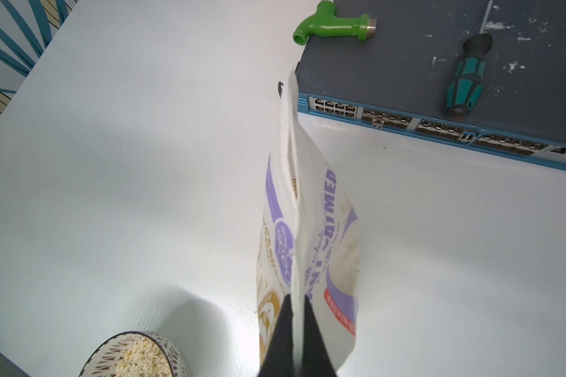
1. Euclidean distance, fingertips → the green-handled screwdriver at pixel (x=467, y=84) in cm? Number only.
25.6
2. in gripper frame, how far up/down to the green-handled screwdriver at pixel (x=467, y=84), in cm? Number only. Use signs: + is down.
-7.4
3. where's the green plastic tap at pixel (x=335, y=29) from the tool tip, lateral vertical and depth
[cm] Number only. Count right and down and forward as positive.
+4.9, -13.1, +27.0
